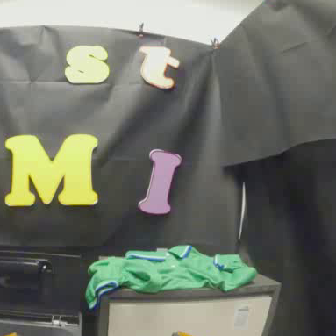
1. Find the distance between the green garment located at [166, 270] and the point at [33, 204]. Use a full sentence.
The direct distance between the green garment located at [166, 270] and the point at [33, 204] works out to 682 mm.
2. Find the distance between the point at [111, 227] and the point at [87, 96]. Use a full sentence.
The direct distance between the point at [111, 227] and the point at [87, 96] works out to 630 mm.
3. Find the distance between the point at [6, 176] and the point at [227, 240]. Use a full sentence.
The direct distance between the point at [6, 176] and the point at [227, 240] works out to 956 mm.
